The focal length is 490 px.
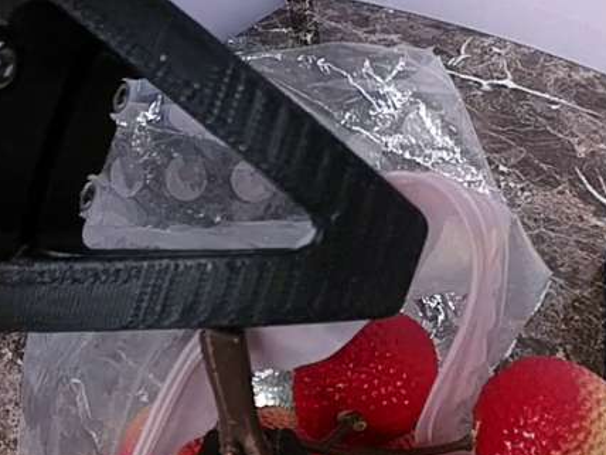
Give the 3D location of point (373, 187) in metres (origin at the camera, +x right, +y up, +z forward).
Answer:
(0.009, 0.005, 0.063)

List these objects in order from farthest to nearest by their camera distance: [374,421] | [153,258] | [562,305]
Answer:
1. [562,305]
2. [374,421]
3. [153,258]

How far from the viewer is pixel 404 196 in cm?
6.4

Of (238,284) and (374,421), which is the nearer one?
(238,284)

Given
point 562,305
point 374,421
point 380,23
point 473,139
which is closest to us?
point 374,421

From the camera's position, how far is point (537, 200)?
361 millimetres

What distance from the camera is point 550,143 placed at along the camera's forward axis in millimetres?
399

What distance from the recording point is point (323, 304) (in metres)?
0.06

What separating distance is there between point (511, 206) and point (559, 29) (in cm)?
28.2

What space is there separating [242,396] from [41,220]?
4.4 centimetres

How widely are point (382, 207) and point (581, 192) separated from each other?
1.215 ft

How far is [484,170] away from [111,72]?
1.198 feet

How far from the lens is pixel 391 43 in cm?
54.3

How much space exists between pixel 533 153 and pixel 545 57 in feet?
0.56

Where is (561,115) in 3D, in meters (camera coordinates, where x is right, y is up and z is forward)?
(0.254, 0.104, 0.420)

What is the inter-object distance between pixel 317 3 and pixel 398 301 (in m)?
0.66

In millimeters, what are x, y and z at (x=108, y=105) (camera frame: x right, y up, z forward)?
(-35, 22, 82)

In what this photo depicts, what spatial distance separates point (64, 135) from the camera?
0.07m

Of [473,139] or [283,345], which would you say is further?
[473,139]

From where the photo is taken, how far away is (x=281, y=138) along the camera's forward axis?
60mm

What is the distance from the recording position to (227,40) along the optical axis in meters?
0.66

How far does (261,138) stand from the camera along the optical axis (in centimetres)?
6.0

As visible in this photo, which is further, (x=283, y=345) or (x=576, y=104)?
(x=576, y=104)
